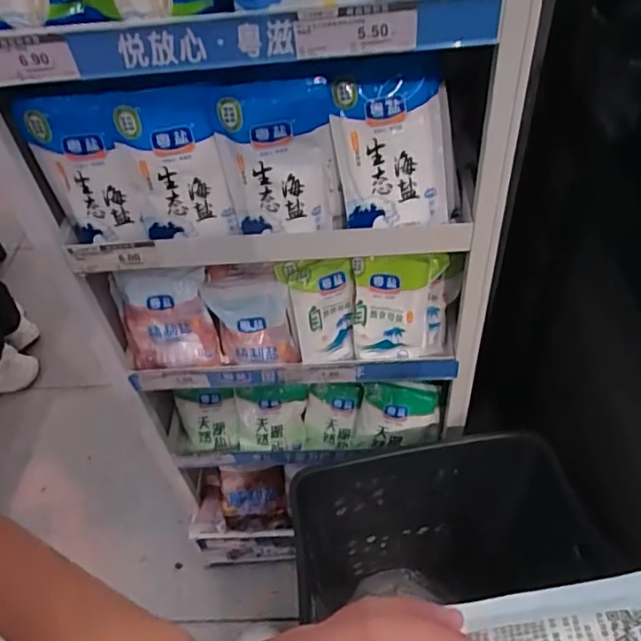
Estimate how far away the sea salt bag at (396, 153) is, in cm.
65.2
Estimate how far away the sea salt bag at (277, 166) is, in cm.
63.3
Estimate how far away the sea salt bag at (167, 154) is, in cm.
63.7
